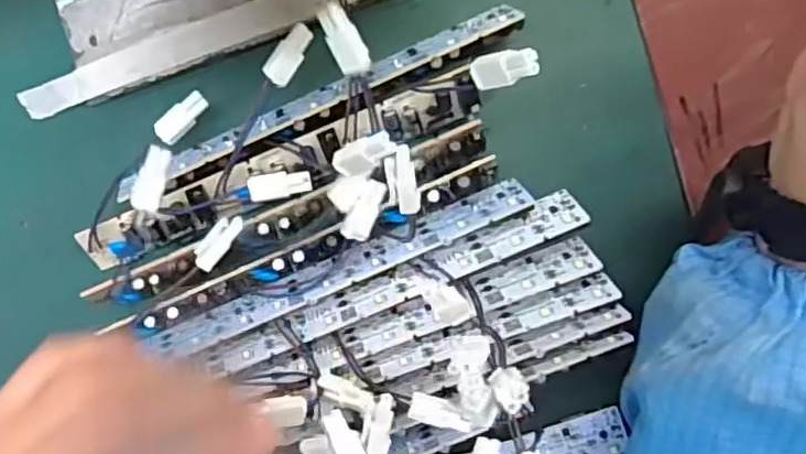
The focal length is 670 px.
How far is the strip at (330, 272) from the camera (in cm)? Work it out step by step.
Endpoints: (163, 349), (528, 192)
Physical size ≈ 17.6 cm
Size in the image = sqrt((528 - 163)^2 + (349 - 192)^2) = 397 px
Distance = focal length * physical size / size in the image = 670 * 17.6 / 397 = 29.7 cm
